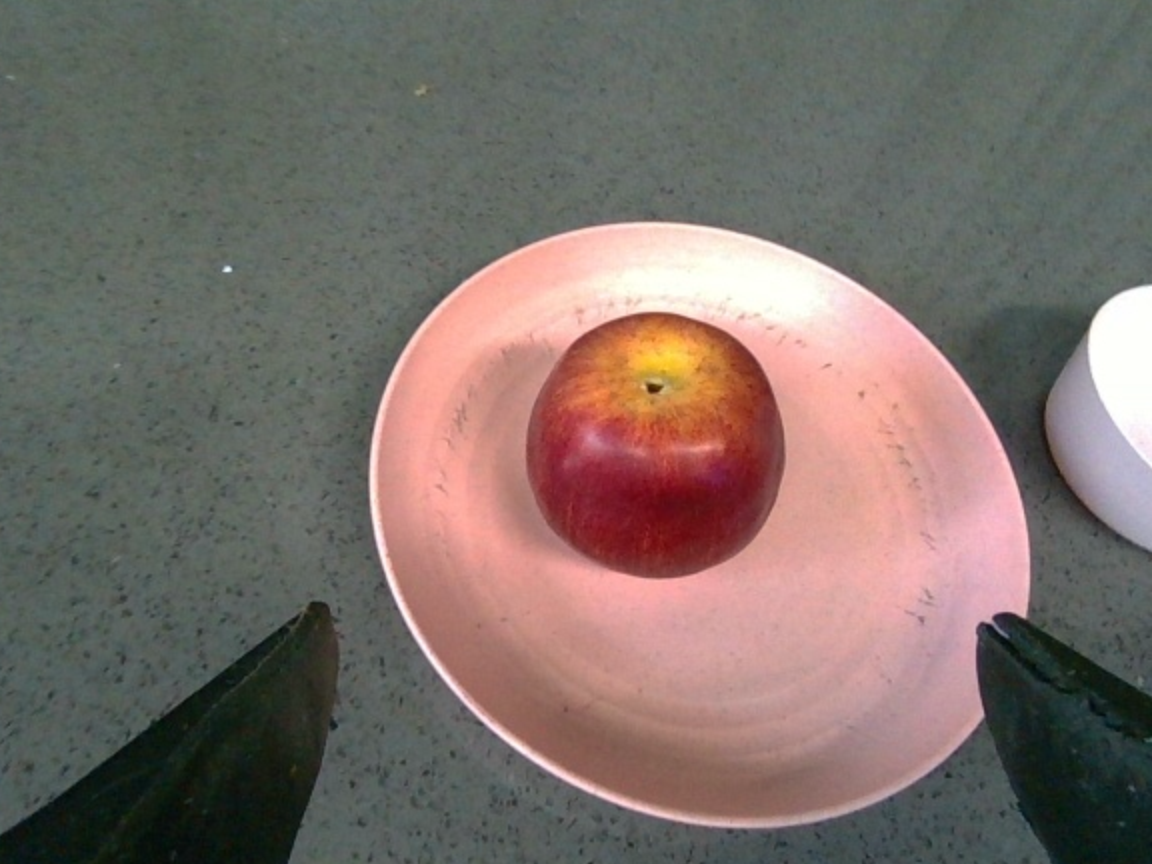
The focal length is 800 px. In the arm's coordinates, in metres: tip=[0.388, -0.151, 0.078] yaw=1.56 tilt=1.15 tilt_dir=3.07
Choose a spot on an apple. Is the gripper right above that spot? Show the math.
Apple: pixel (653, 473)
Spot straight below the gripper: (520, 855)
Offset right in the image ~ 0.024 m
Offset up in the image ~ 0.083 m
Image right, in the arm's axes = (cos(yaw), sin(yaw)) = (cos(1.56), sin(1.56)) = (0.011, 1.000)
Image up, in the arm's axes = (-sin(yaw), cos(yaw)) = (-1.000, 0.011)
Move = offset right * image right + offset up * image up = 0.024 * (0.011, 1.000) + 0.083 * (-1.000, 0.011) = (-0.083, 0.025) m
New position = tip + move = (0.388, -0.151) + (-0.083, 0.025) = (0.305, -0.126) m
Distance to move = sqrt((-0.083)**2 + 0.025**2) = 0.087 m
Lined up (within 0.02 m)? 0.087 >= 0.02, so no
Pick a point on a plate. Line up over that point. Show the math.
Plate: pixel (819, 657)
Spot straight below the gripper: (520, 855)
Offset right in the image ~ 0.093 m
Offset up in the image ~ 0.061 m
Image right, in the arm's axes = (cos(yaw), sin(yaw)) = (cos(1.56), sin(1.56)) = (0.011, 1.000)
Image up, in the arm's axes = (-sin(yaw), cos(yaw)) = (-1.000, 0.011)
Move = offset right * image right + offset up * image up = 0.093 * (0.011, 1.000) + 0.061 * (-1.000, 0.011) = (-0.060, 0.094) m
New position = tip + move = (0.388, -0.151) + (-0.060, 0.094) = (0.328, -0.057) m
Distance to move = sqrt((-0.060)**2 + 0.094**2) = 0.112 m
Already lined up (within 0.02 m)? 0.112 >= 0.02, so no
